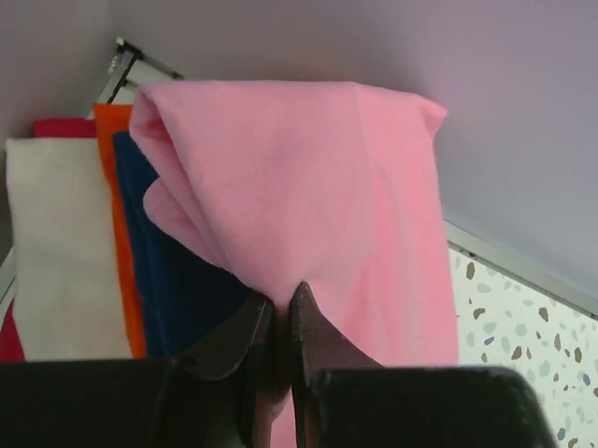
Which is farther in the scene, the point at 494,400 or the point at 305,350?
the point at 305,350

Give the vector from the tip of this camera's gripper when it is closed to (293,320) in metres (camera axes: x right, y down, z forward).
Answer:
(0.005, 0.002, -0.046)

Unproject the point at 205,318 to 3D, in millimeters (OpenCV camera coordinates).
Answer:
(-57, 52, 207)

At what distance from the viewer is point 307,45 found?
235 mm

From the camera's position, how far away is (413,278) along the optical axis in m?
0.237

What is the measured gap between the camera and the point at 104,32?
26.8cm

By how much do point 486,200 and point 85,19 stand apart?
0.350 meters

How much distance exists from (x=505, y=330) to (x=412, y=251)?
0.262 meters

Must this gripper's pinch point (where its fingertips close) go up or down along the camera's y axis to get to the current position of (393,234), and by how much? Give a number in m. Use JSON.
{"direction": "up", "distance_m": 0.020}

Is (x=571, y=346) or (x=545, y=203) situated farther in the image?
(x=571, y=346)

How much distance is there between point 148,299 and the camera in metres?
0.209

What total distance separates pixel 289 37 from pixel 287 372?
20.6cm

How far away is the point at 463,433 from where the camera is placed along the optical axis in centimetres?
3.0

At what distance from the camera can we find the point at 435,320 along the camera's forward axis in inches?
9.85

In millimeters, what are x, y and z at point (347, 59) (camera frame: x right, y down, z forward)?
(27, -109, 235)

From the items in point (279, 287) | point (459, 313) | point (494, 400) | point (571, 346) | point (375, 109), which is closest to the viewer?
point (494, 400)

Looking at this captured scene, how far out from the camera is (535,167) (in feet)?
0.890

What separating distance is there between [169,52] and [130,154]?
4.78 inches

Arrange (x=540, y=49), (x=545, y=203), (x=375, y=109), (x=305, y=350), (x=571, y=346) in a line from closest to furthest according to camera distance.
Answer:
(x=305, y=350) < (x=540, y=49) < (x=375, y=109) < (x=545, y=203) < (x=571, y=346)

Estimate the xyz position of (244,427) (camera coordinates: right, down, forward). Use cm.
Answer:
(-1.2, 3.9, 7.1)

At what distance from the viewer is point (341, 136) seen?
194 mm

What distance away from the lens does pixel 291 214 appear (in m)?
0.147

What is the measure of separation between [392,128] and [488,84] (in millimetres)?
60

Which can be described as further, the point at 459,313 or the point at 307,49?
the point at 459,313

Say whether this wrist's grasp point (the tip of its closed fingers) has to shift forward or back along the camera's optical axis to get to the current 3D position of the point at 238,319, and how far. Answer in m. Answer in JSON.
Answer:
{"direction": "back", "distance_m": 0.049}

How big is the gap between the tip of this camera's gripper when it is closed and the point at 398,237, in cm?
10.6

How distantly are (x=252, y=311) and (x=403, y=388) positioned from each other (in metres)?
0.079
